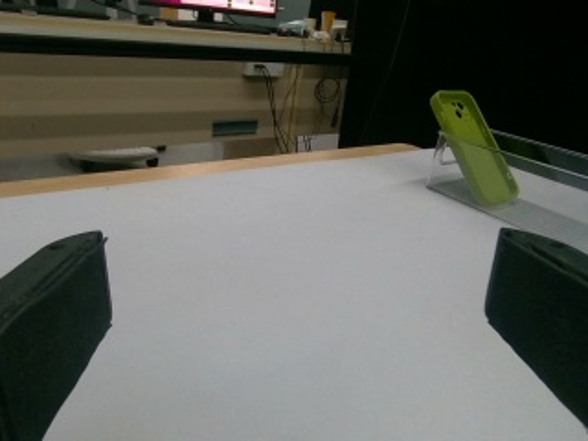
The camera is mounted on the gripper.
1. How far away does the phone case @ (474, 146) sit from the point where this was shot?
0.47 m
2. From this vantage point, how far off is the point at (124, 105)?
1.35 m
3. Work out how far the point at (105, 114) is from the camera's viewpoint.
1.33 m
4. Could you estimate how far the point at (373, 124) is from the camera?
1.53 m
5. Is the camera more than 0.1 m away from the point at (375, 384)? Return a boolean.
True
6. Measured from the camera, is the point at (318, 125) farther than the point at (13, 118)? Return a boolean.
True
